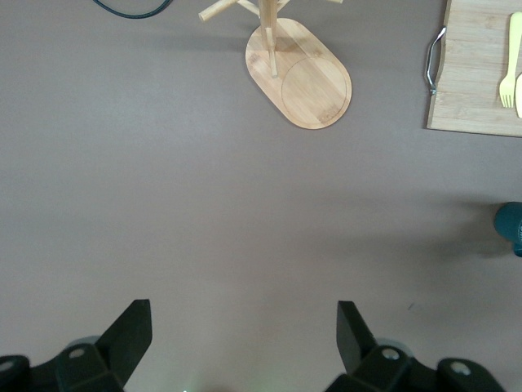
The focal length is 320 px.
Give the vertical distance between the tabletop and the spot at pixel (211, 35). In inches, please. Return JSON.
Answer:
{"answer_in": 0.0}
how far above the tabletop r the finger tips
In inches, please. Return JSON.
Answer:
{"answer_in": 18.1}
